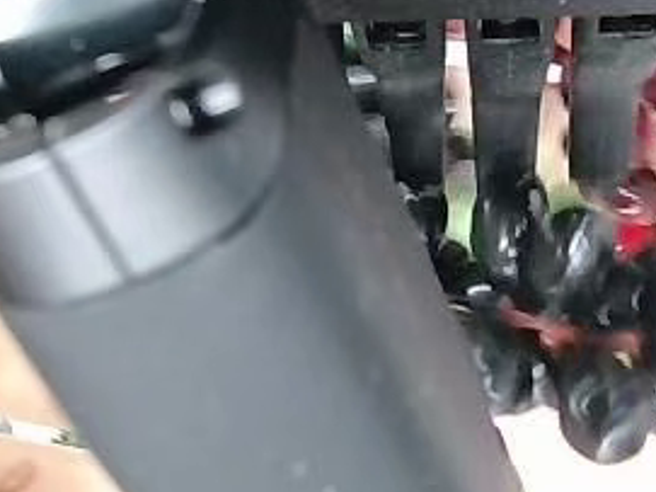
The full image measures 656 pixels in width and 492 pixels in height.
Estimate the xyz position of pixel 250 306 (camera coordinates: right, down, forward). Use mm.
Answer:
(-6, 5, 62)

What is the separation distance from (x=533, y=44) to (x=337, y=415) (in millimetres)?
86

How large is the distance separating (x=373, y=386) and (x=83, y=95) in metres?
0.036

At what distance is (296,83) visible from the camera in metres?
0.062

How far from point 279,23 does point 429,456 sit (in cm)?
4.7

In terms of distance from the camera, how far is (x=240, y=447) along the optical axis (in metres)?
0.068

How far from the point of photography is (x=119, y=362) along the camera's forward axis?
6.3 centimetres

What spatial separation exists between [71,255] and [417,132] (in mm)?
96

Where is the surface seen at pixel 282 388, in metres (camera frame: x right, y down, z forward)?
(-0.004, 0.013, 0.066)

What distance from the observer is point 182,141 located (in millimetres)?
56

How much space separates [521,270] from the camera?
159 millimetres

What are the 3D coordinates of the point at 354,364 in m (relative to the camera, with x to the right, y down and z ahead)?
(0.002, 0.011, 0.068)

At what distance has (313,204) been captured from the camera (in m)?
0.063

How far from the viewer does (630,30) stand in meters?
0.117

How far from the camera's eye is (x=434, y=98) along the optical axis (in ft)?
0.450

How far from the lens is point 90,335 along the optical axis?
2.41 inches
